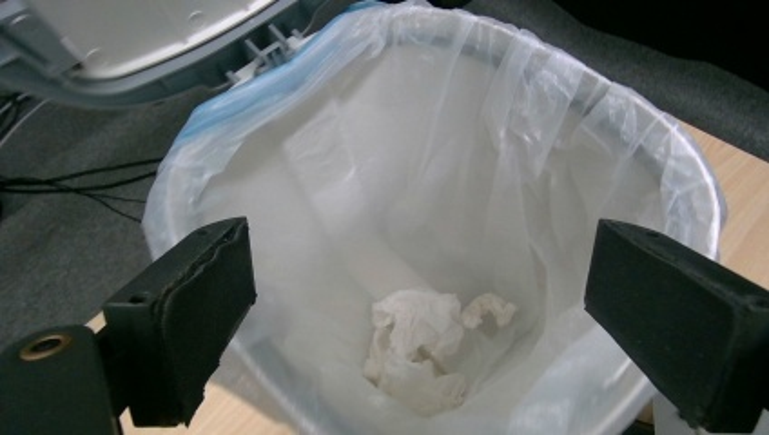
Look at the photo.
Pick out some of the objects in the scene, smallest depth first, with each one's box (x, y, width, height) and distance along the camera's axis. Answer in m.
- white trash can: [143, 4, 581, 431]; 0.255 m
- black cable: [0, 170, 156, 24]; 1.351 m

